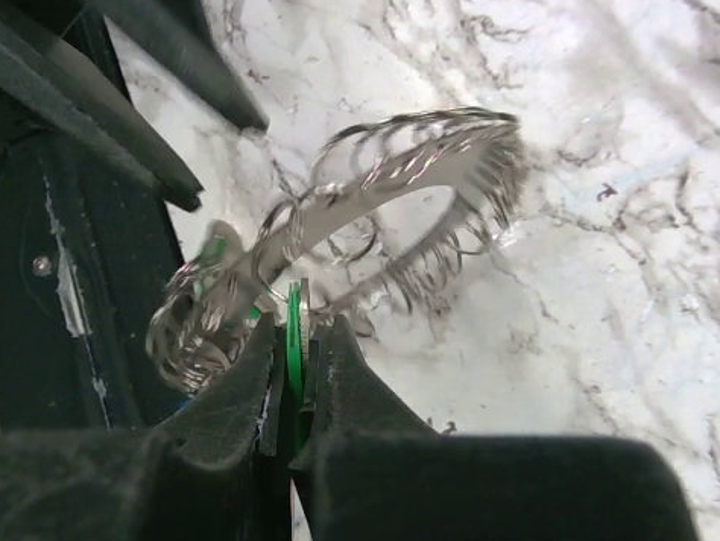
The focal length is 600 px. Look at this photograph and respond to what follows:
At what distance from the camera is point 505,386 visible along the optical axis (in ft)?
0.906

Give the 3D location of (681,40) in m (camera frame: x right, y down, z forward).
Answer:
(0.160, -0.115, 0.296)

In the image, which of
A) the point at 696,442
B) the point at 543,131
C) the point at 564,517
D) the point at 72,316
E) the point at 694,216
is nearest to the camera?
the point at 564,517

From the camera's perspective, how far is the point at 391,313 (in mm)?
292

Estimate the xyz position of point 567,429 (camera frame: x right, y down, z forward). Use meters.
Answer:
(0.091, 0.070, 0.267)

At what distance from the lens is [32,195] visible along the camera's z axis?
347 mm

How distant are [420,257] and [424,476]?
0.252 m

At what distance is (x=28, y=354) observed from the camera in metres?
0.324

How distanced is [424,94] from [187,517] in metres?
0.295

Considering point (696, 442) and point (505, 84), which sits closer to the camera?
point (696, 442)

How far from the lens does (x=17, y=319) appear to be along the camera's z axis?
1.084ft

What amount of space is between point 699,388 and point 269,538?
9.22 inches

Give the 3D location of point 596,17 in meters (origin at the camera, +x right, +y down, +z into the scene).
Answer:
(0.123, -0.131, 0.307)

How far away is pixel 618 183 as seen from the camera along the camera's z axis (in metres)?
0.286

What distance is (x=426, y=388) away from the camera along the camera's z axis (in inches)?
11.11

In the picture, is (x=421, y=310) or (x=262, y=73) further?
(x=262, y=73)

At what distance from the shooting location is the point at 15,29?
9.8 centimetres

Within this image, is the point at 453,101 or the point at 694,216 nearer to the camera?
the point at 694,216

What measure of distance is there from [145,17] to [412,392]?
0.221 metres

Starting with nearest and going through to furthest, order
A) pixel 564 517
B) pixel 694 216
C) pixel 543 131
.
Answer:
pixel 564 517 < pixel 694 216 < pixel 543 131

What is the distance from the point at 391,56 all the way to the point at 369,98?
0.027 meters

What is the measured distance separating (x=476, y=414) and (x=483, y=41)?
19.3cm

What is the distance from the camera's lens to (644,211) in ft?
0.922
